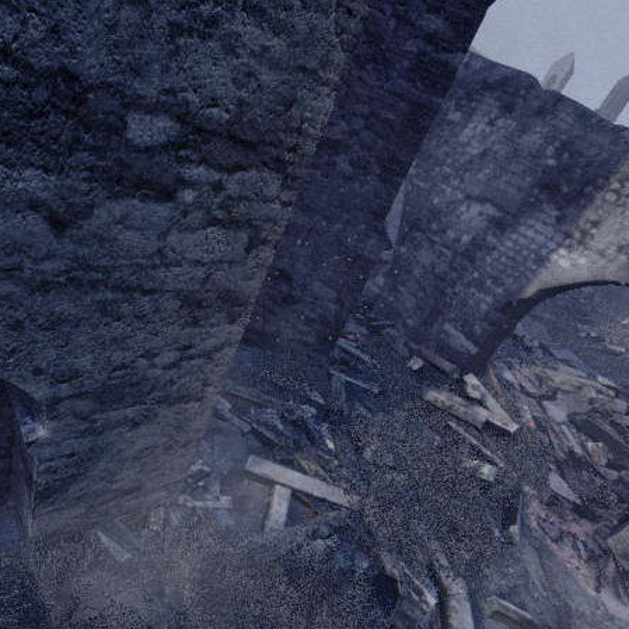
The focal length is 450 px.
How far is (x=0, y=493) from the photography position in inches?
123

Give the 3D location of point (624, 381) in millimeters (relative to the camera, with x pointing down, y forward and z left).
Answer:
(1752, 12067, -7737)

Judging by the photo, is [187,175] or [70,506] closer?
[187,175]

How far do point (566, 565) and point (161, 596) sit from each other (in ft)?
16.1

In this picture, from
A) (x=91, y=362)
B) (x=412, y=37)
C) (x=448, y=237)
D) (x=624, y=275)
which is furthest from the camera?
(x=448, y=237)

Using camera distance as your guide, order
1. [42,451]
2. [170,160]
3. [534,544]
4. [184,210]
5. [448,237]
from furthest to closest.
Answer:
[448,237], [534,544], [42,451], [184,210], [170,160]

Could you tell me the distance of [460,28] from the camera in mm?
4911

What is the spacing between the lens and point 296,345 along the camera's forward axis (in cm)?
665

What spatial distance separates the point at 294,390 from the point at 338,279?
1616mm

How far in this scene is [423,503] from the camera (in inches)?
199

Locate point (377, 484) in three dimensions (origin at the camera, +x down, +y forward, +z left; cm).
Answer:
(187, 490, -67)

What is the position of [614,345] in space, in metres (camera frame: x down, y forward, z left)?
(1.01, 14.73, -9.11)

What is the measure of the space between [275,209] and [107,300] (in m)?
1.01

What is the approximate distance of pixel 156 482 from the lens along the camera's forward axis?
3.39 m

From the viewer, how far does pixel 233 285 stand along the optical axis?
2.63 m

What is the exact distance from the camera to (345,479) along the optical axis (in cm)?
473

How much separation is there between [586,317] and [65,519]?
17.5 meters

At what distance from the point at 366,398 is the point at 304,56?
509 centimetres

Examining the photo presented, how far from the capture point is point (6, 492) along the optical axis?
316 cm

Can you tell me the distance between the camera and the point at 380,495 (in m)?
4.81

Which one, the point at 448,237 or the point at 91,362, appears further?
the point at 448,237

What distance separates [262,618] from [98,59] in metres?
3.53

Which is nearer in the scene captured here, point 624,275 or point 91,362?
point 91,362
